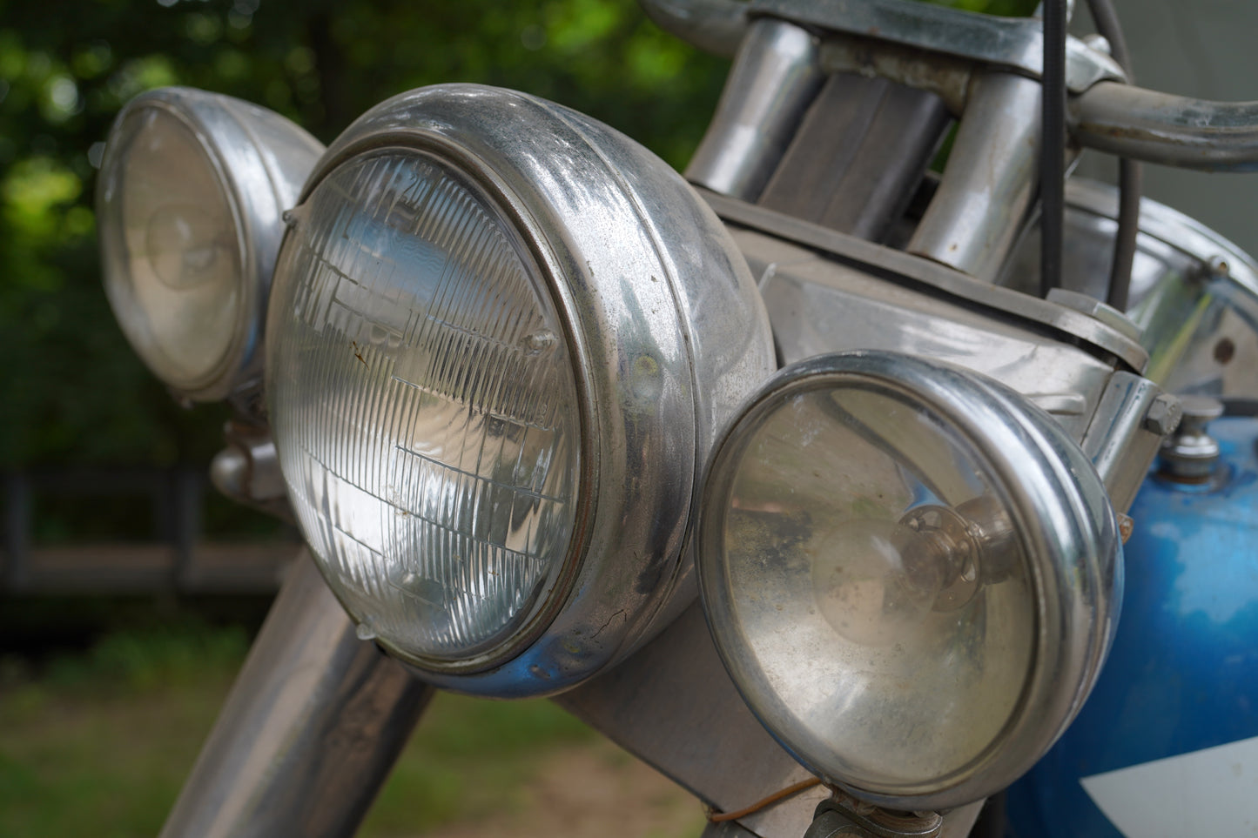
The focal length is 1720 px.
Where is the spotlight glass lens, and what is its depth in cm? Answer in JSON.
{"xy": [874, 583], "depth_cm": 49.9}
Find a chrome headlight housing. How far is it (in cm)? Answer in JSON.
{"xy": [503, 383], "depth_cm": 53.2}
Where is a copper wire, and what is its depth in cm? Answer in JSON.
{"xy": [765, 801], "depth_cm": 56.1}
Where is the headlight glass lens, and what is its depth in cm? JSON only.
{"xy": [421, 406], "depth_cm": 55.6}
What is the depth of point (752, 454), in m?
0.501
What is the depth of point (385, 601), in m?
0.589
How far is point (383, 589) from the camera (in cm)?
58.7
